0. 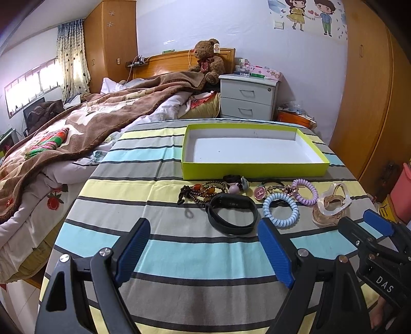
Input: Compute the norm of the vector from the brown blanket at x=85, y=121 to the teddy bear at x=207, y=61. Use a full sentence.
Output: From the brown blanket at x=85, y=121 to the teddy bear at x=207, y=61 it is 1.013 metres.
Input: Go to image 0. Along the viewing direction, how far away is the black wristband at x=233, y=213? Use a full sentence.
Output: The black wristband at x=233, y=213 sits 0.202 metres from the camera.
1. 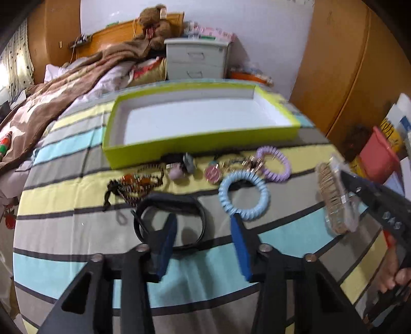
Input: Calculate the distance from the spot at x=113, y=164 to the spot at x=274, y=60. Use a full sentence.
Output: Between the spot at x=113, y=164 and the spot at x=274, y=60, the distance is 1.480 metres.
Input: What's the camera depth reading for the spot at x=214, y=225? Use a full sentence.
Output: The distance between the lens and the spot at x=214, y=225 is 0.141 metres.
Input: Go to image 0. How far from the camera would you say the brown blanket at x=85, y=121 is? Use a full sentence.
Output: The brown blanket at x=85, y=121 appears at a camera distance of 0.705 metres.
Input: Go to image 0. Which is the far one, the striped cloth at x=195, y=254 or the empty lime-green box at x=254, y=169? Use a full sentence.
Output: Comparing the empty lime-green box at x=254, y=169 and the striped cloth at x=195, y=254, the more distant object is the empty lime-green box.
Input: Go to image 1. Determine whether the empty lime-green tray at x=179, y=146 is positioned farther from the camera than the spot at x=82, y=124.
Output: No.
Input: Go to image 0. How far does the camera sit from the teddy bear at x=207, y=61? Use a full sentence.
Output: The estimated depth of the teddy bear at x=207, y=61 from the camera is 1.044 metres.
